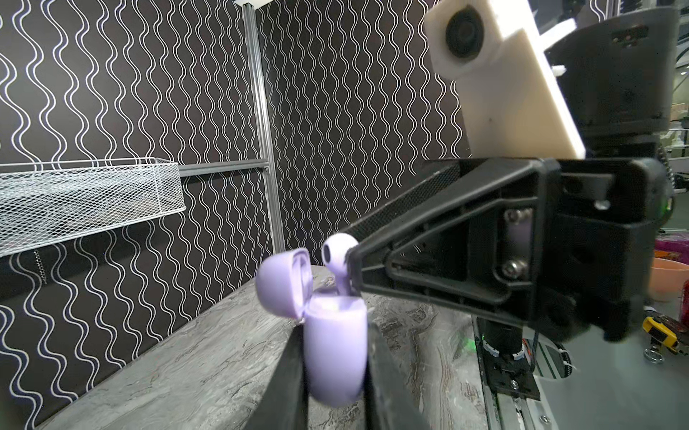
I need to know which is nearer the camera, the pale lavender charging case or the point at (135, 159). The pale lavender charging case
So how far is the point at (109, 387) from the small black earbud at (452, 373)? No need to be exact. There isn't a small black earbud in this view.
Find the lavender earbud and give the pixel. (336, 253)
